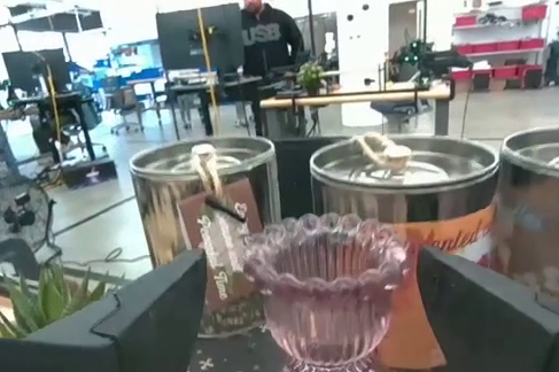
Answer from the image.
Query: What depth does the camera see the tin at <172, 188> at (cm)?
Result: 16.6 centimeters
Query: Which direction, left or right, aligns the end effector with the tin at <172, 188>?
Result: Left
